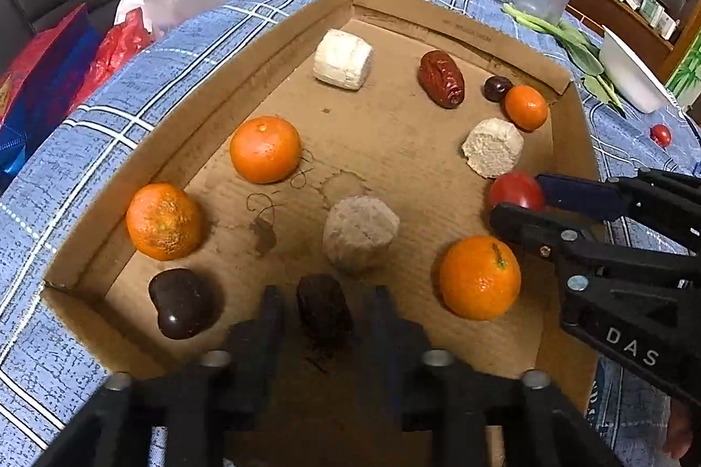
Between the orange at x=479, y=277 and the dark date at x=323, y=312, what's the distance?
2.3 in
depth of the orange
4.4 in
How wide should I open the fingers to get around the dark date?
0.7 in
